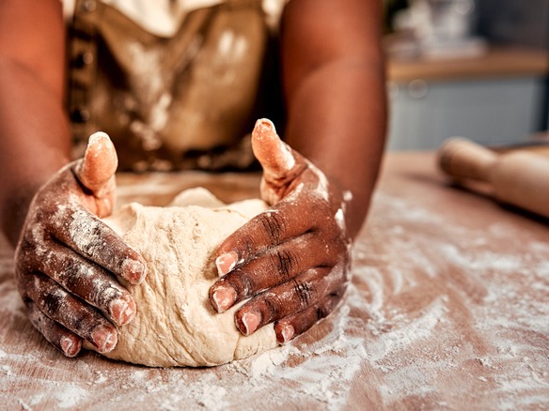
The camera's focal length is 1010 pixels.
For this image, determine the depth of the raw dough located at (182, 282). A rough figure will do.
Approx. 0.87 m
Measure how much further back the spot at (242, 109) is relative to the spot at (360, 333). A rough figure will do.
Approx. 0.37 m
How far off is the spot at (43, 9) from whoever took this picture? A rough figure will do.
Approx. 1.17 m
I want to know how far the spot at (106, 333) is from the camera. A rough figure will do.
Approx. 0.84 m
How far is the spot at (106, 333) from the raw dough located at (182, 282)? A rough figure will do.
Approx. 0.08 m
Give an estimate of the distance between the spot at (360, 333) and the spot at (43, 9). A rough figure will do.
Approx. 0.54 m
